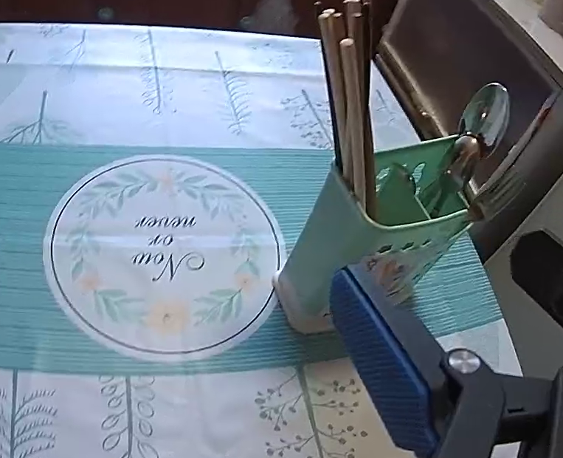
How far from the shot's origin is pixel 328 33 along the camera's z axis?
21.1 centimetres

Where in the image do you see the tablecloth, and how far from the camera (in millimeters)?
[99,446], 267 millimeters

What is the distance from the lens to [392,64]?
111.8 centimetres

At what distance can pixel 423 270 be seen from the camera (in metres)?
0.351

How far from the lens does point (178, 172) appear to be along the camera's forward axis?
0.423 m

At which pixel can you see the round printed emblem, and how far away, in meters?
(165, 258), 0.367 meters

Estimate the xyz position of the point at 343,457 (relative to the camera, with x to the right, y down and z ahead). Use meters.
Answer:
(0.056, 0.171, 0.311)

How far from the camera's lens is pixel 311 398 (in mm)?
333

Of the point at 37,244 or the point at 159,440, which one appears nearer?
the point at 159,440

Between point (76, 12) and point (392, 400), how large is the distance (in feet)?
3.698

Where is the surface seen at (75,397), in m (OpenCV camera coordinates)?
(-0.133, 0.124, 0.280)

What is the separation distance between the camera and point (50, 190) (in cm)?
36.8

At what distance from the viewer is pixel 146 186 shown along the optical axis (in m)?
0.403

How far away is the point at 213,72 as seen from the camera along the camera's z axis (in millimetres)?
534

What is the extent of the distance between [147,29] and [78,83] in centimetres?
15.4

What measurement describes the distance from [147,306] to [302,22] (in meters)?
0.998

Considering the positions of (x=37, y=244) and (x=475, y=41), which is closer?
(x=37, y=244)

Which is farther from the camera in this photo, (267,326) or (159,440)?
(267,326)

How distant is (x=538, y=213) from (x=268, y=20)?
78.6cm
